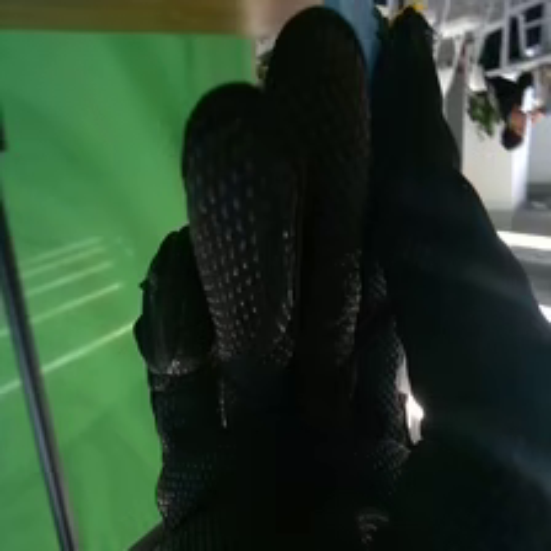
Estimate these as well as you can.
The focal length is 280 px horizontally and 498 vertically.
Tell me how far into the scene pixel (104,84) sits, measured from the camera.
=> approx. 101.7 cm
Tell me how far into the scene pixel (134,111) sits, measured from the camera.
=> approx. 107.5 cm
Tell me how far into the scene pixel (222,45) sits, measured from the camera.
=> approx. 124.7 cm
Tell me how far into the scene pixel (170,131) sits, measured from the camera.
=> approx. 115.5 cm
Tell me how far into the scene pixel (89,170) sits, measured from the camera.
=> approx. 101.5 cm
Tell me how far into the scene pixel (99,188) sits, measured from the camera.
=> approx. 103.6 cm
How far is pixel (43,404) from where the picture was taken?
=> approx. 35.0 cm
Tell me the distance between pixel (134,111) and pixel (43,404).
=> approx. 89.2 cm
